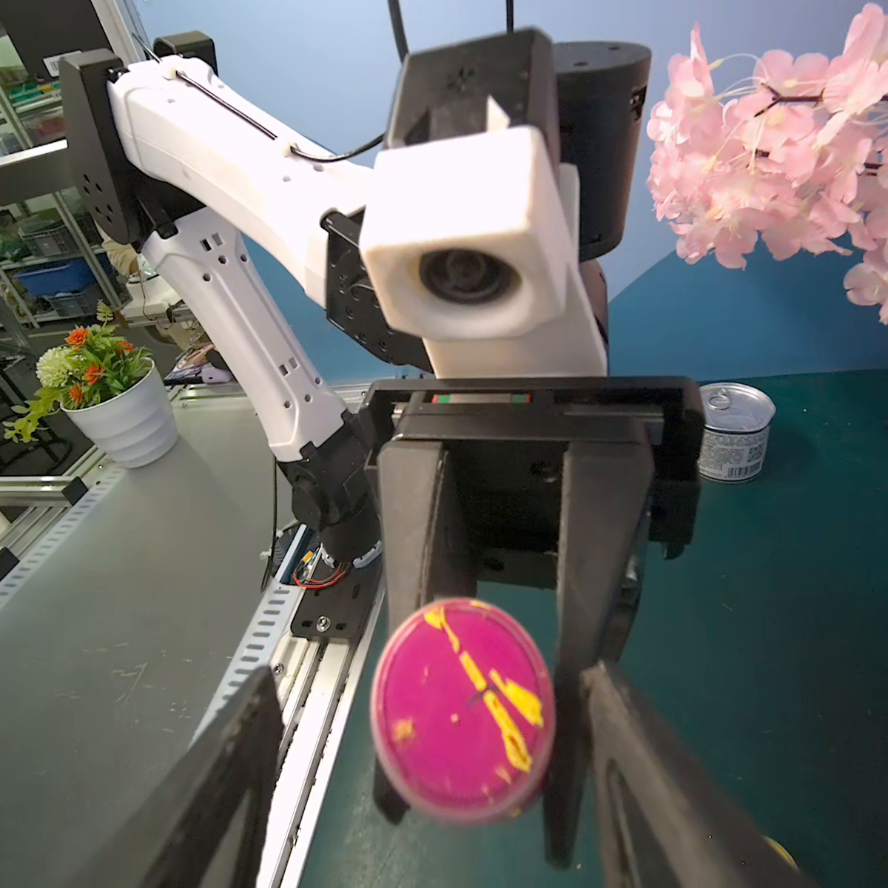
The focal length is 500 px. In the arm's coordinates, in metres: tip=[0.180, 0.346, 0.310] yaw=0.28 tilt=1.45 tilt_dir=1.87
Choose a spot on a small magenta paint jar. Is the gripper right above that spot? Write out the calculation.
Small magenta paint jar: pixel (463, 692)
Spot straight below the gripper: (426, 699)
Offset right in the picture ≈ 0.008 m
Offset up in the picture ≈ -0.002 m
Picture right, in the arm's axes = (cos(yaw), sin(yaw)) = (cos(0.28), sin(0.28)) = (0.961, 0.276)
Picture up, in the arm's axes = (-sin(yaw), cos(yaw)) = (-0.276, 0.961)
Move = offset right × picture right + offset up × picture up = 0.008 × (0.961, 0.276) + (-0.002) × (-0.276, 0.961) = (0.008, 0.000) m
Target = tip + move = (0.180, 0.346) + (0.008, 0.000) = (0.188, 0.346) m
Distance to move = √(0.008² + 0.000²) = 0.008 m
Lined up (within 0.02 m)? 0.008 < 0.02, so yes
